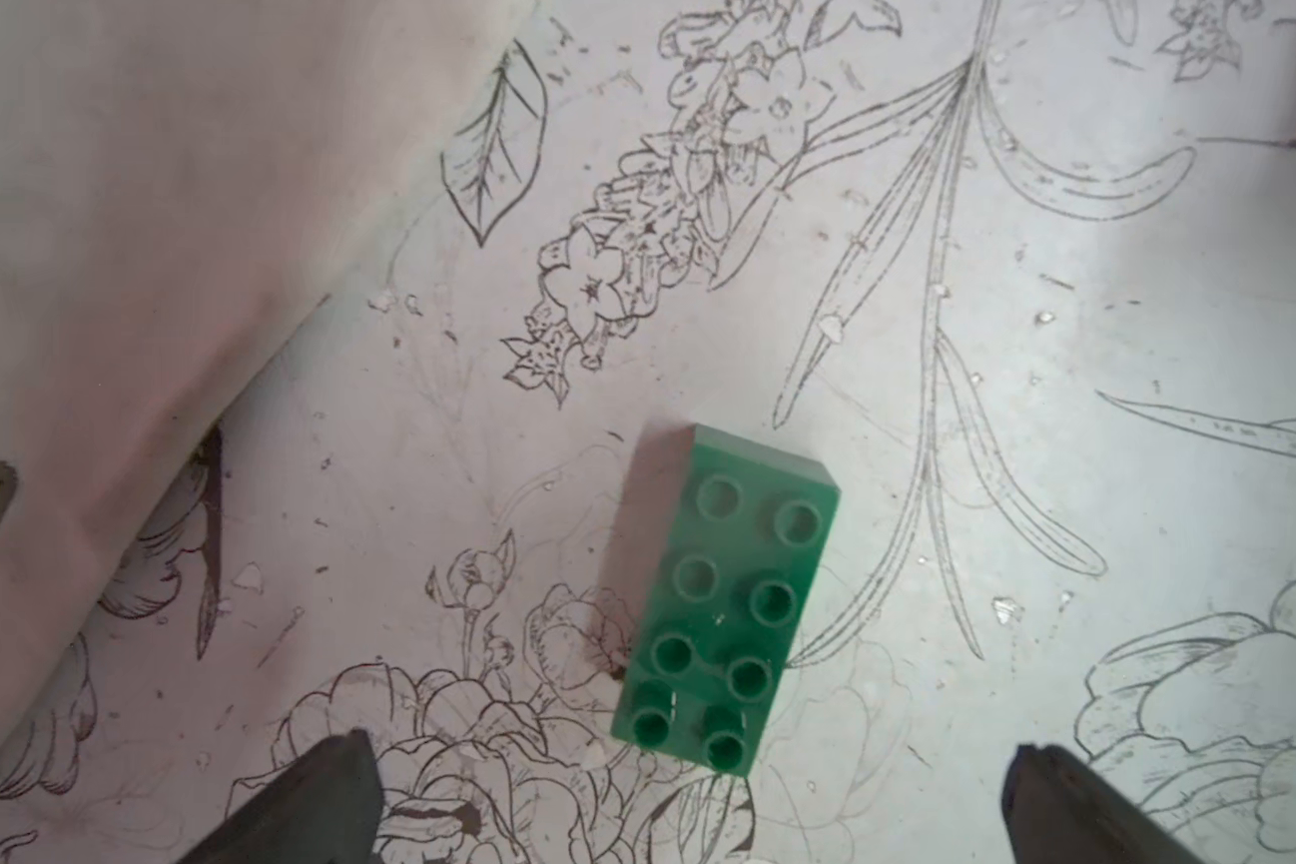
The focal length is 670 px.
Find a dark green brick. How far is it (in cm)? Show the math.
Location: (729, 602)
Opposite edges: (679, 760), (771, 448)
Apparent size = √((771 − 679)² + (760 − 448)²) = 325 px
True size ≈ 6.6 cm
Depth = focal length × true size ÷ apparent size = 670 × 6.6 ÷ 325 = 13.6 cm
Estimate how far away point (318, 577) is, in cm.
15.9
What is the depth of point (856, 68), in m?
0.141
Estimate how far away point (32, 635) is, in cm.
15.7
